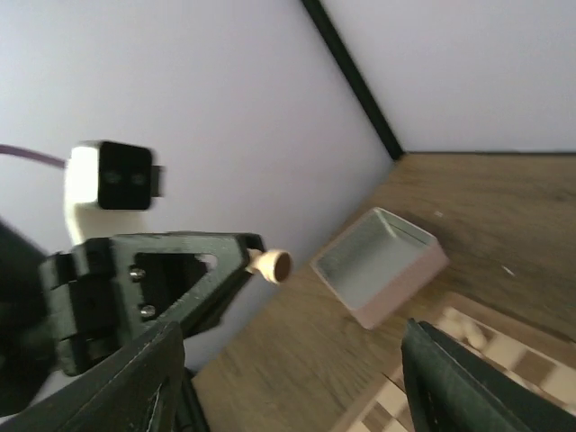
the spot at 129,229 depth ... 22.8 cm.
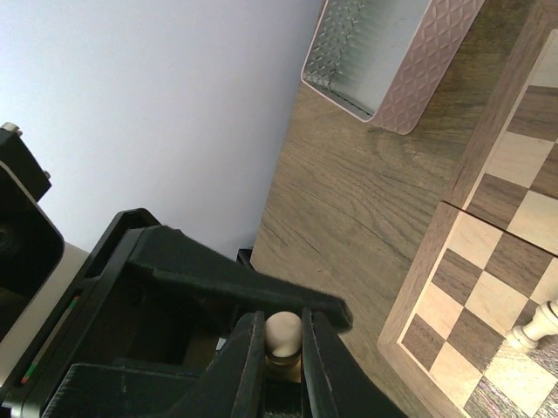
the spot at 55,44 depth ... 45.9 cm.
